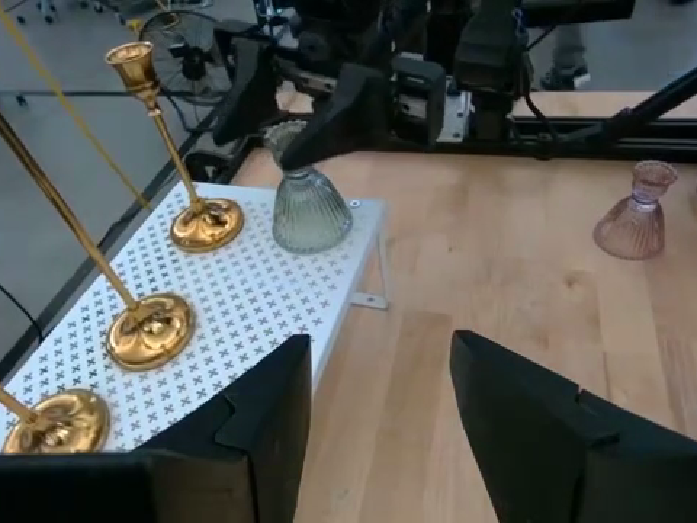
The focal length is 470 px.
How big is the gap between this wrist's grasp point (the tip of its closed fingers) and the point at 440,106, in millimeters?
227

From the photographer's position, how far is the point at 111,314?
0.363m

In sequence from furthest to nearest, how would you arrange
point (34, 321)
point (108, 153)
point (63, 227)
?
point (108, 153), point (63, 227), point (34, 321)

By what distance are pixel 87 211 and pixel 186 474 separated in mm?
2481

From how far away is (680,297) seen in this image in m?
0.472

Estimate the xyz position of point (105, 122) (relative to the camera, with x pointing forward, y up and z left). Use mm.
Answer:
(2776, 835, 1468)

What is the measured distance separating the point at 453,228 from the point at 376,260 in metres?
0.105

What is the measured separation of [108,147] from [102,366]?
2622 millimetres

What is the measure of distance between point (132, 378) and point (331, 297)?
0.492ft

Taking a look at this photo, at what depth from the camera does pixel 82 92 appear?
3119 millimetres

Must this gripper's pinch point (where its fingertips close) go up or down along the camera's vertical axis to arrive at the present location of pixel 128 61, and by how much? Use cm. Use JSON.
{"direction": "up", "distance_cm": 14.8}

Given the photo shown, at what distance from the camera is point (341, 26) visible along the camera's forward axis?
1.029 feet

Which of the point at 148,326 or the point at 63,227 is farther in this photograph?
the point at 63,227

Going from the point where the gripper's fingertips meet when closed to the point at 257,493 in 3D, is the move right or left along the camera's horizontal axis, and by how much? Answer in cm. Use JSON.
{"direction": "left", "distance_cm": 1.9}

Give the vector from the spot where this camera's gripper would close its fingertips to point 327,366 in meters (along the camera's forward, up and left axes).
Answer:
(0.357, -0.085, 0.028)

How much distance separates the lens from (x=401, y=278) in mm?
533

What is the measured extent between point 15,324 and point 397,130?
195.4 centimetres

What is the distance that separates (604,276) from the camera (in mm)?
501

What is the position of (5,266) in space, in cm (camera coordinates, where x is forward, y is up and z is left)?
(198.6, -2.2, 150.2)

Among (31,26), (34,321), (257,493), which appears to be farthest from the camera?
(31,26)

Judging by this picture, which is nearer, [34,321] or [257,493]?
[257,493]

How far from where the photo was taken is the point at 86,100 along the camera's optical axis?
3017 mm

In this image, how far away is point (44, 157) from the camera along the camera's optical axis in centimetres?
258.3

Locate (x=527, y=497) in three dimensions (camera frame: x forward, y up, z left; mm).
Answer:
(73, -37, -28)

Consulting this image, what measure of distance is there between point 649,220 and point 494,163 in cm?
21.8

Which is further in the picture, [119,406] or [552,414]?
[119,406]

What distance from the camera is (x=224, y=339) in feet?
1.088
